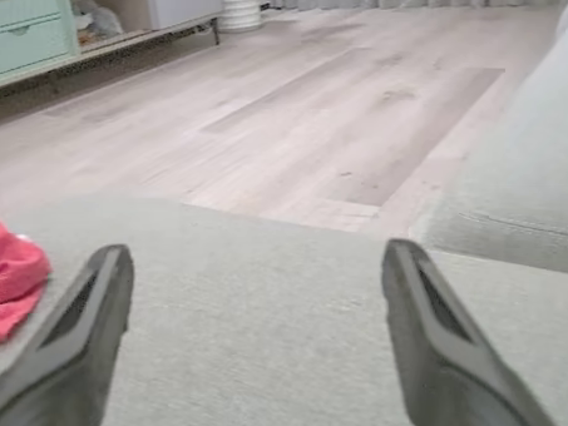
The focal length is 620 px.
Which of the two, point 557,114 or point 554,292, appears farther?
point 557,114

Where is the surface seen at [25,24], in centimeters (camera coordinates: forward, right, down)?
(218.9, -93.6, -68.3)

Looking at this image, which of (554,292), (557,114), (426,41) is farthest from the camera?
(426,41)

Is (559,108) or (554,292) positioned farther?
(559,108)

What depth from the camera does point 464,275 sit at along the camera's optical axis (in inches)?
16.27

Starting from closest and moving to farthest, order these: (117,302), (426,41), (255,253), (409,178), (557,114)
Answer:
(117,302)
(255,253)
(557,114)
(409,178)
(426,41)

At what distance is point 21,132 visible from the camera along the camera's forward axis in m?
2.100

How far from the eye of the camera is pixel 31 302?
398 mm

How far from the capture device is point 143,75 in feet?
8.857

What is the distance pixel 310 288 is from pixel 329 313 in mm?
33

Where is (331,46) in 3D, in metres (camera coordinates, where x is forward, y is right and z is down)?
(2.897, 0.218, -0.771)

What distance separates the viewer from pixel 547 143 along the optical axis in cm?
65.5

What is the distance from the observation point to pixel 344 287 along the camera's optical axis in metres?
0.401

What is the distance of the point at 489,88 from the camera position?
6.869 feet

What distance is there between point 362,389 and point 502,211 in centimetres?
32.5

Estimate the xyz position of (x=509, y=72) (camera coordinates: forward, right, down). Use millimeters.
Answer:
(2245, 799, -501)

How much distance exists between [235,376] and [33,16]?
7.343ft

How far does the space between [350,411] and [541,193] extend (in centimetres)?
36.4

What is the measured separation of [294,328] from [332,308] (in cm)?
3.1

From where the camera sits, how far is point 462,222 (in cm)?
59.5

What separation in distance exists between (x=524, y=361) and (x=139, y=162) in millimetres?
1515

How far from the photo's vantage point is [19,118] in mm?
2252
